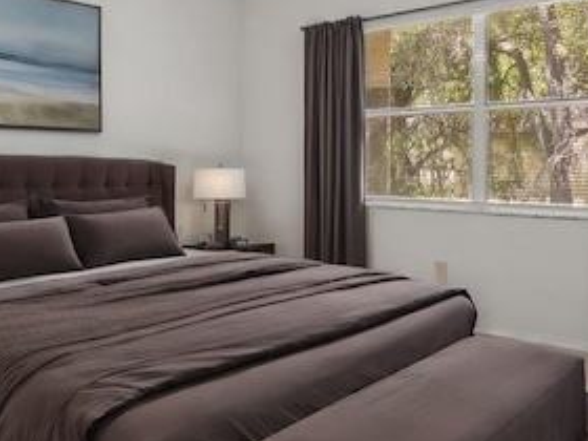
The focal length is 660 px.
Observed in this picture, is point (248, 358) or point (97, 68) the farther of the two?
point (97, 68)

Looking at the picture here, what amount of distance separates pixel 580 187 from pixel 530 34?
1.04 meters

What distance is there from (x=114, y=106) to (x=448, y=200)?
251 cm

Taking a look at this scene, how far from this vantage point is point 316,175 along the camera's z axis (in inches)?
204

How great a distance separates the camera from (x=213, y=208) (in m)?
5.51

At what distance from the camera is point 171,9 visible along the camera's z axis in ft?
16.6

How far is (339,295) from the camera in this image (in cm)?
305

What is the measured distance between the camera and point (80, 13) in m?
4.39

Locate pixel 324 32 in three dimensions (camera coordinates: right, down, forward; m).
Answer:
(0.23, -1.47, 5.05)

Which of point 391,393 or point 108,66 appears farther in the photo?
point 108,66

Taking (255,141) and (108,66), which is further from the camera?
(255,141)

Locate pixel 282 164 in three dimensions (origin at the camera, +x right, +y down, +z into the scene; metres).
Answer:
(-0.11, -0.48, 5.51)

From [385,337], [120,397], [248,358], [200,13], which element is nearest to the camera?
[120,397]

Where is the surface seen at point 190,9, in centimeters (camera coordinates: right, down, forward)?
(-86, -174, 522)

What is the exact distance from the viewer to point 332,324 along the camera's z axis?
102 inches

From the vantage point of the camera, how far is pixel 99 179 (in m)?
4.43

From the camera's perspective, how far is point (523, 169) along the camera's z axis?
445 centimetres

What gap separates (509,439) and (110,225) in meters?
2.56

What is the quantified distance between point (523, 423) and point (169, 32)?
395 centimetres

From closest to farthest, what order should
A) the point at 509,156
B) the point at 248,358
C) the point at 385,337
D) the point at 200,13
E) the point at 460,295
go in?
the point at 248,358, the point at 385,337, the point at 460,295, the point at 509,156, the point at 200,13

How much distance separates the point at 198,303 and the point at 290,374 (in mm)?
745

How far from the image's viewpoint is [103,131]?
183 inches

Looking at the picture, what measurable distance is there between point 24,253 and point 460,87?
3099mm
